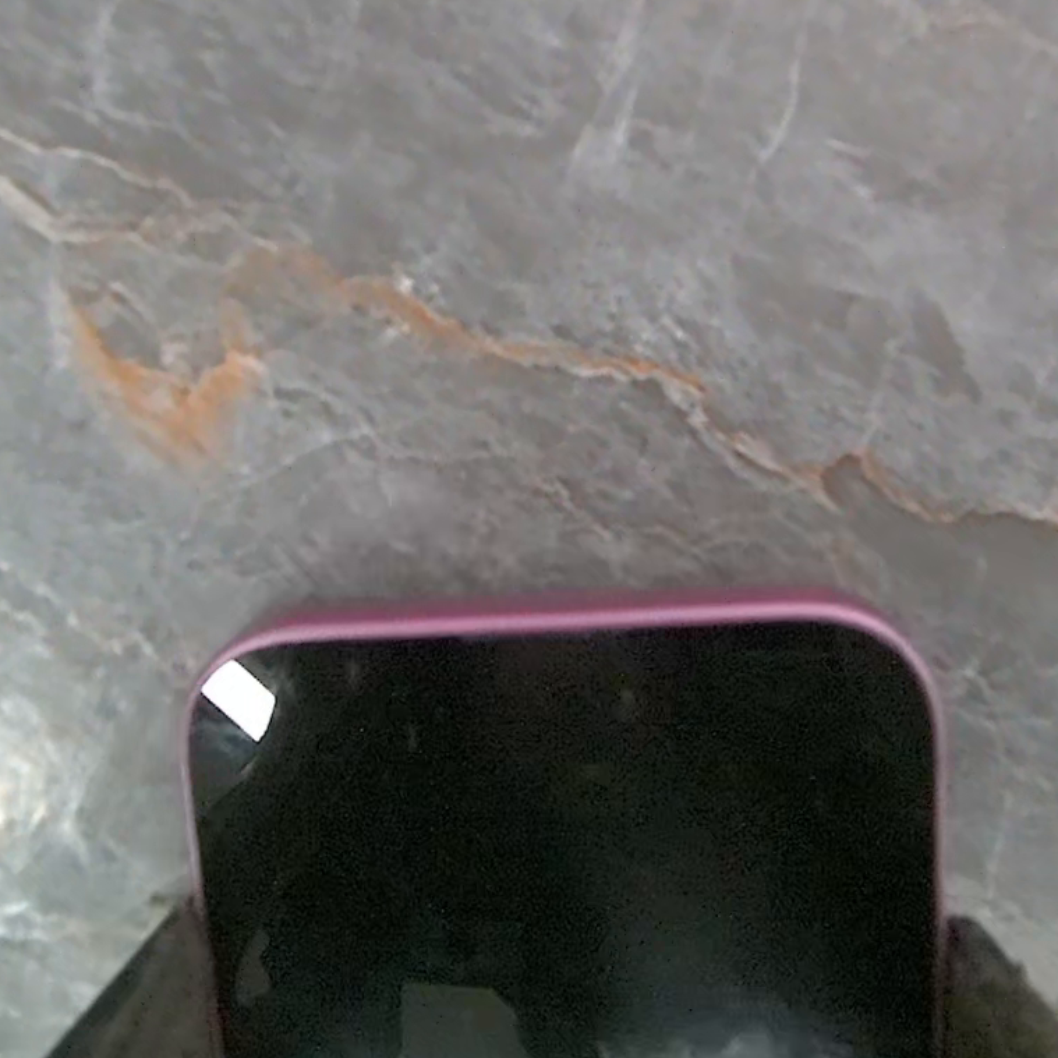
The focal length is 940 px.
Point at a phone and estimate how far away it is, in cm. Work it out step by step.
Position in the image: (565, 831)
Endpoints: (208, 942), (942, 929)
Size in the image = sqrt((942 - 208)**2 + (942 - 929)**2) = 734 px
Real size ~ 6.9 cm
Distance from the camera = focal length * real size / size in the image = 940 * 6.9 / 734 = 8.8 cm
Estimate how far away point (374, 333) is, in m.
0.094
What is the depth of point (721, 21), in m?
0.093
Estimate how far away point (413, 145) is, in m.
0.092
